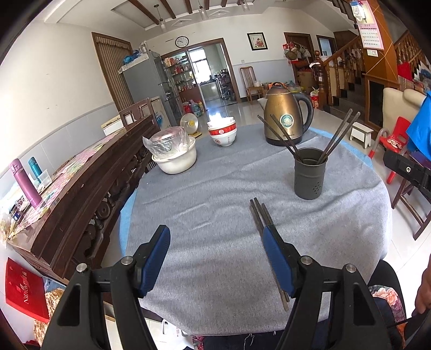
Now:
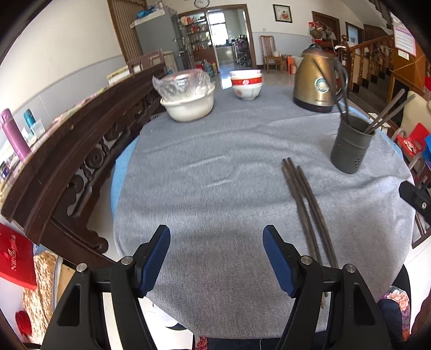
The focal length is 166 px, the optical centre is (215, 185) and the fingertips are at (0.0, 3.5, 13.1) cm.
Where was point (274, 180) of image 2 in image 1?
[243, 218]
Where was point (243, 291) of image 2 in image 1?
[220, 301]
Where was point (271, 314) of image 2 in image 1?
[241, 315]
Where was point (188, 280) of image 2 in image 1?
[182, 296]
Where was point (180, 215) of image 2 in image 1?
[174, 252]
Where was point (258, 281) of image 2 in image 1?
[231, 293]
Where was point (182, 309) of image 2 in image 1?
[178, 316]
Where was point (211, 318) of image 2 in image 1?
[199, 321]
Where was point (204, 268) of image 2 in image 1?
[192, 287]
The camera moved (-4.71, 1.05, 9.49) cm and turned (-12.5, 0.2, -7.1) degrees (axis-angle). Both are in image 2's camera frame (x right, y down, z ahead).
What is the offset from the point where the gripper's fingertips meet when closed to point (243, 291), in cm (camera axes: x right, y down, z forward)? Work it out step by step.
In image 1: (220, 301)
Lens distortion: too large to triangulate
Depth ≈ 16.9 cm
Right of the camera ≈ 3.4 cm
Down from the camera ≈ 13.0 cm
From the fingertips = (right, down, depth) − fingertips = (3.4, 13.0, 16.9) − (0.0, 3.5, 13.1) = (3.4, 9.5, 3.8) cm
Between the fingers? no
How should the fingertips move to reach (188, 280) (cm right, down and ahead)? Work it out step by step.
In image 1: (182, 296)
Lens distortion: too large to triangulate
Depth ≈ 18.9 cm
Right of the camera ≈ -3.5 cm
Down from the camera ≈ 12.5 cm
From the fingertips = (right, down, depth) − fingertips = (-3.5, 12.5, 18.9) − (0.0, 3.5, 13.1) = (-3.5, 9.0, 5.8) cm
Between the fingers? no
